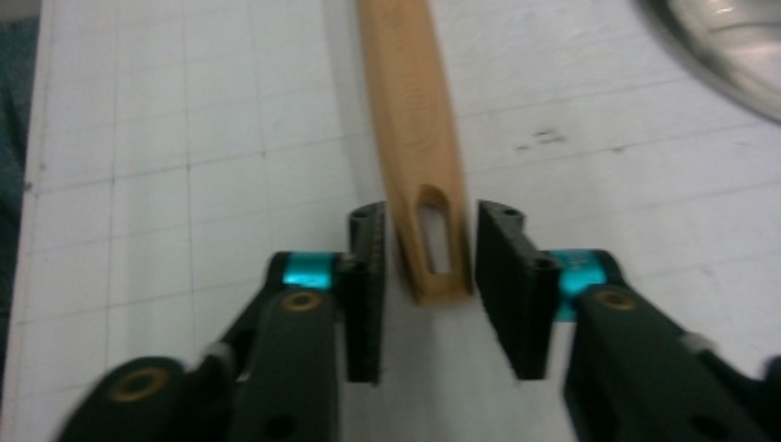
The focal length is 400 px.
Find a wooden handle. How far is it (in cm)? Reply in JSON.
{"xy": [406, 74], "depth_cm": 10.0}
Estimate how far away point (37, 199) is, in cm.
12.2
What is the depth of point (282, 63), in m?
0.134
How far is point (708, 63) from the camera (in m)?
0.127
